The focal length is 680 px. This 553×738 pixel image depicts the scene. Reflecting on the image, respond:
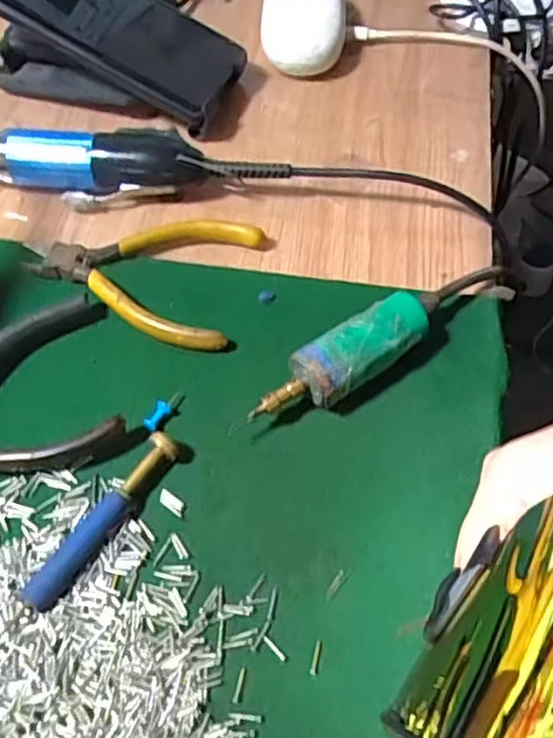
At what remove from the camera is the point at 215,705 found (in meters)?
0.25

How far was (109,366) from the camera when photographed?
1.099 feet

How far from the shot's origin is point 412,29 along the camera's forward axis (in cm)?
47.7

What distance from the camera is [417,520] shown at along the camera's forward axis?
0.955ft

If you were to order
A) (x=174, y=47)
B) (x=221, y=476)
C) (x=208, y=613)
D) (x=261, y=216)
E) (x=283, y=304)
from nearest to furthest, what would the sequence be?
1. (x=208, y=613)
2. (x=221, y=476)
3. (x=283, y=304)
4. (x=261, y=216)
5. (x=174, y=47)

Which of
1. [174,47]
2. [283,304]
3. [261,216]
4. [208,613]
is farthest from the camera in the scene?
[174,47]

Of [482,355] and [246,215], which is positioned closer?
[482,355]

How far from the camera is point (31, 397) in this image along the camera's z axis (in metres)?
0.33

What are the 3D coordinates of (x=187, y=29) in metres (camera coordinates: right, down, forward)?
(-0.057, -0.215, 0.434)

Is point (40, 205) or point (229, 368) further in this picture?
point (40, 205)

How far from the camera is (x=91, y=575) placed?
277 mm

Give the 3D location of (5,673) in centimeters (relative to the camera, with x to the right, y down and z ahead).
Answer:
(-10.2, 11.4, 25.7)

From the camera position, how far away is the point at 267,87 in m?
0.46

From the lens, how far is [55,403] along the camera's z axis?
330mm

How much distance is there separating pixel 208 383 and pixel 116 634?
0.12 meters

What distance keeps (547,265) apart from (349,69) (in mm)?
893

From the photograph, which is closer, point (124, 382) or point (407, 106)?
point (124, 382)

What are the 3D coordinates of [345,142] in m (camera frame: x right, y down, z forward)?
(0.042, -0.138, 0.417)

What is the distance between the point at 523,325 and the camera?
1299mm

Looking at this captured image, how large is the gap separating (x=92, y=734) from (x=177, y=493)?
9.6 cm

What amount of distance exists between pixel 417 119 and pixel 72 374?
26.6 cm

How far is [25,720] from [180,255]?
0.23 m

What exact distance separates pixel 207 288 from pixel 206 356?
4.2 centimetres
